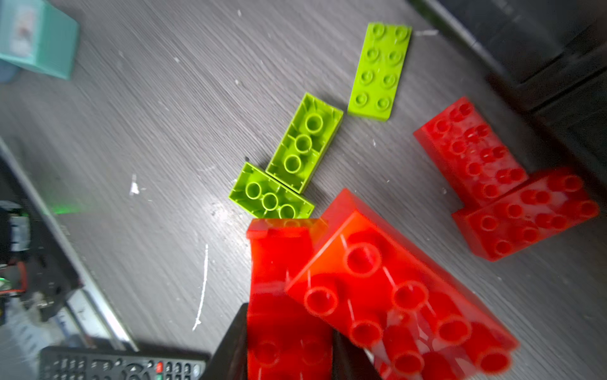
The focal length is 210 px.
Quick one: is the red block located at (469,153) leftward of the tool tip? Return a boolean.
False
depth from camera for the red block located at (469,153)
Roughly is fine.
Around 14cm
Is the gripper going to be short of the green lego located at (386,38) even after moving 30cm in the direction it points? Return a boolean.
False
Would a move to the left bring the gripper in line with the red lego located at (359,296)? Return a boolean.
False
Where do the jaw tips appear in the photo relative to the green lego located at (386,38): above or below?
Below
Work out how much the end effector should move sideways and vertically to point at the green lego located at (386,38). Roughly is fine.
Right by 7cm, up by 11cm
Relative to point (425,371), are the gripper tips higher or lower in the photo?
Higher
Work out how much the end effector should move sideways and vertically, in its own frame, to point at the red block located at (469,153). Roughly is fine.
Right by 12cm, up by 4cm
